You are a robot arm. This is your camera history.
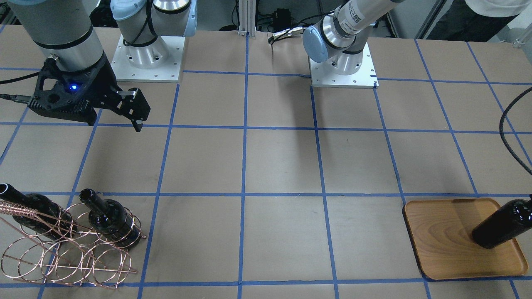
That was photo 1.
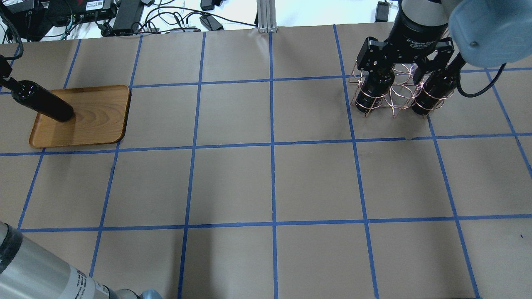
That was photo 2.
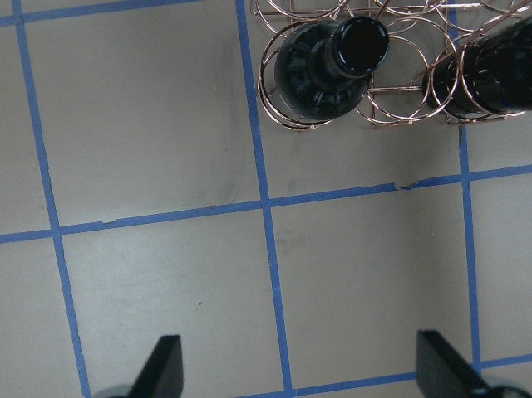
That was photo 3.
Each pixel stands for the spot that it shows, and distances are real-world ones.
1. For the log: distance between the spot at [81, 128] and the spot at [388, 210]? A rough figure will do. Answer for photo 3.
Straight line: 37 cm.
